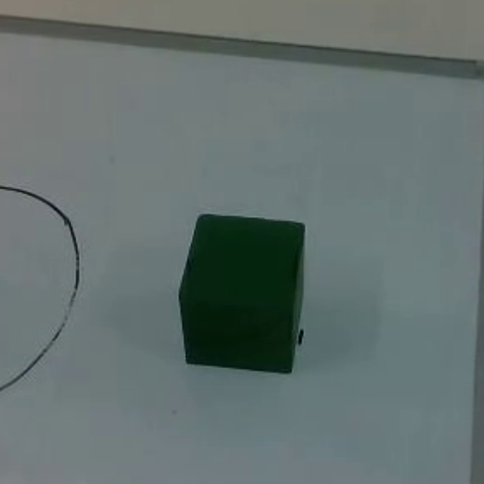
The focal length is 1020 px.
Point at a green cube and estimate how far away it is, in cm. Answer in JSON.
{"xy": [240, 295], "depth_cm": 43.0}
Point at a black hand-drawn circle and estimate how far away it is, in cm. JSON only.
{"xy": [7, 189], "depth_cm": 54.5}
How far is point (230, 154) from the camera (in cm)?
56.4
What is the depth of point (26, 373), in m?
0.466
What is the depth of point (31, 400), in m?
0.456
